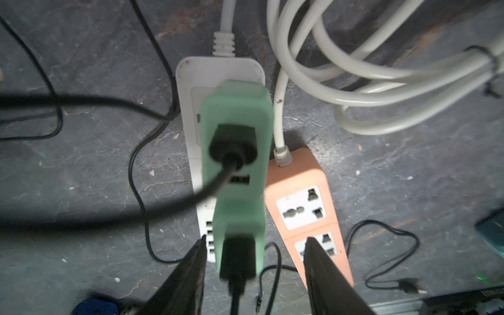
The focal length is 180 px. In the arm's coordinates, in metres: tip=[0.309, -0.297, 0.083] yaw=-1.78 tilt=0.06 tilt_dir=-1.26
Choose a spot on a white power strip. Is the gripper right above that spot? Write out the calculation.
White power strip: pixel (190, 82)
Spot straight below the gripper: (254, 252)
Error right in the image: about -0.032 m
Error up in the image: about 0.078 m
Image right, in the arm's axes = (cos(yaw), sin(yaw)) = (cos(-1.78), sin(-1.78)) = (-0.208, -0.978)
Image up, in the arm's axes = (-sin(yaw), cos(yaw)) = (0.978, -0.208)
Move = error right * image right + error up * image up = -0.032 * (-0.208, -0.978) + 0.078 * (0.978, -0.208) = (0.083, 0.015) m
Goal = tip + move = (0.309, -0.297) + (0.083, 0.015) = (0.392, -0.282) m
Distance to move = sqrt(0.083^2 + 0.015^2) = 0.084 m
Lined up (within 0.02 m)? 0.084 >= 0.02, so no
